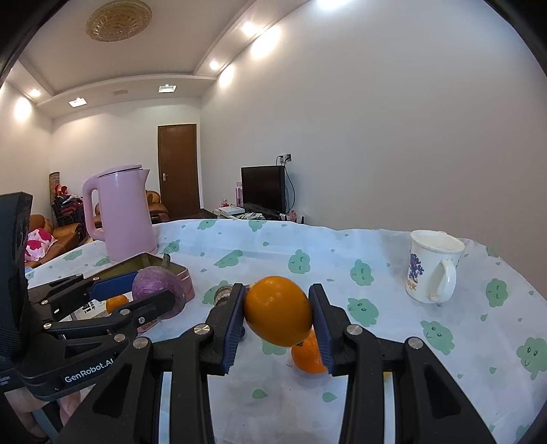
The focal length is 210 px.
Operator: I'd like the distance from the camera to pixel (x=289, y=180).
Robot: Close to 193.1 cm.
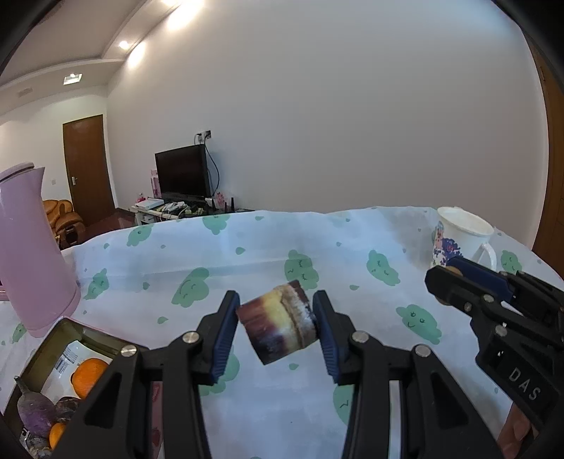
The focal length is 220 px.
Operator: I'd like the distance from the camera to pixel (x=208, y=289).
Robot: Close to 26.1 cm.
